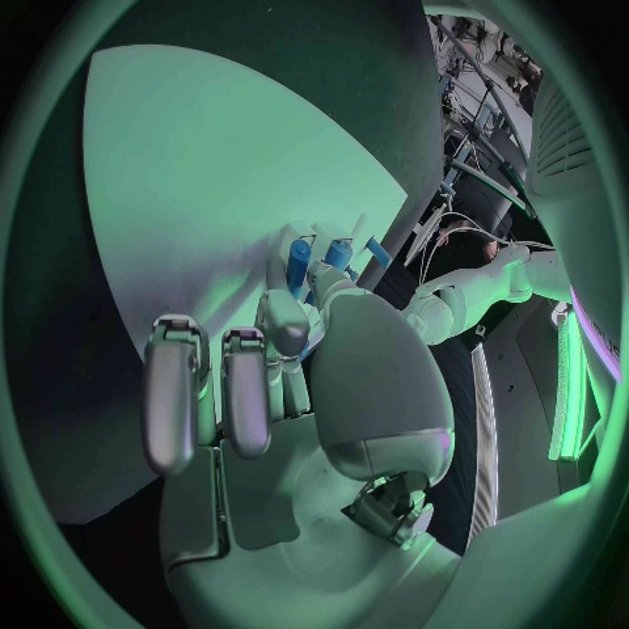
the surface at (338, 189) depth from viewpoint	0.134 m
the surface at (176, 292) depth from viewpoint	0.084 m
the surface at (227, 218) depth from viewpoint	0.083 m
